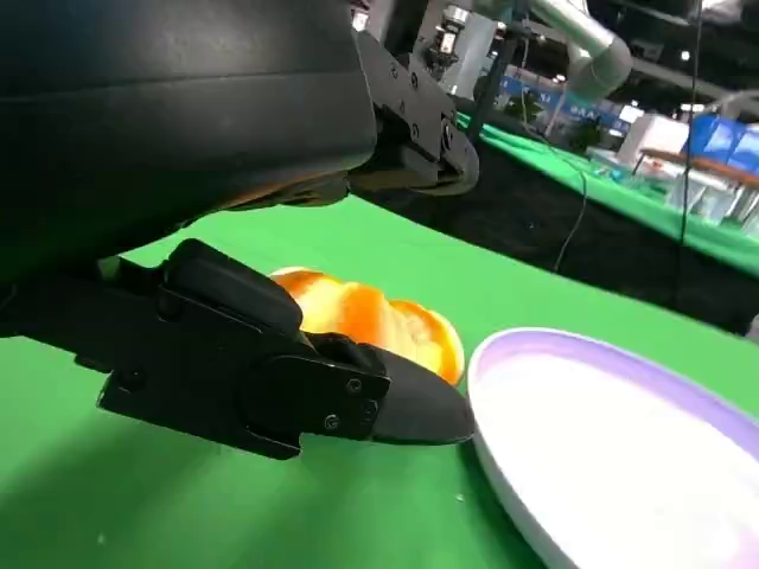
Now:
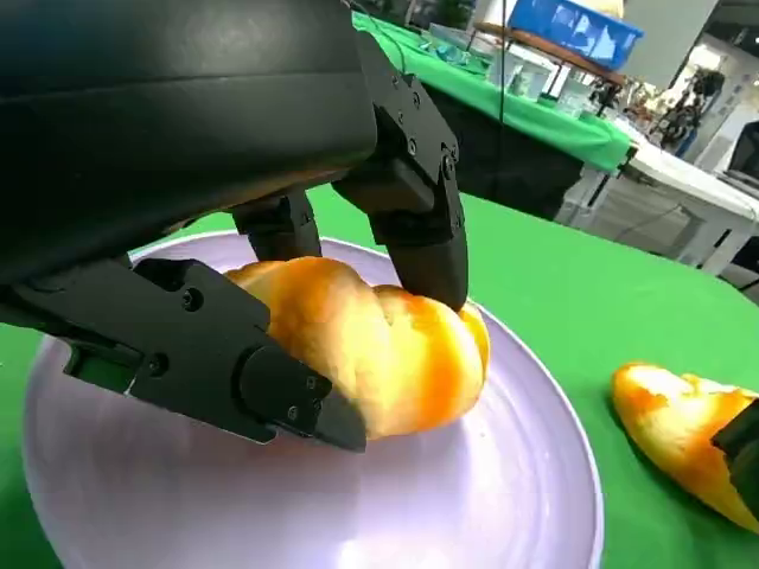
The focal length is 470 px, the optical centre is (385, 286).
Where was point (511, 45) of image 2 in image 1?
[689, 171]
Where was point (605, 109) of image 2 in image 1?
out of view
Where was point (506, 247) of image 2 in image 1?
[726, 366]
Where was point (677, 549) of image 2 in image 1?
out of view
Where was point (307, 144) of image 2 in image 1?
on the gripper
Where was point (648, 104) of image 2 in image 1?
out of view
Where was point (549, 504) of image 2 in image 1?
out of view
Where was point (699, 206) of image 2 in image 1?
out of view
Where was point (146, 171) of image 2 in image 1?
on the gripper
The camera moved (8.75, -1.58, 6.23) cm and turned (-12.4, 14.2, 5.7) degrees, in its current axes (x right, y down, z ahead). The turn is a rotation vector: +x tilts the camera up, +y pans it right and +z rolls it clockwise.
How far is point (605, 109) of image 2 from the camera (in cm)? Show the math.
Match in image 1: out of view, so can't triangulate
Estimated depth ≈ 96.2 cm
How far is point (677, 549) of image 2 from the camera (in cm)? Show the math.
Match in image 1: out of view, so can't triangulate
Estimated depth ≈ 18.4 cm
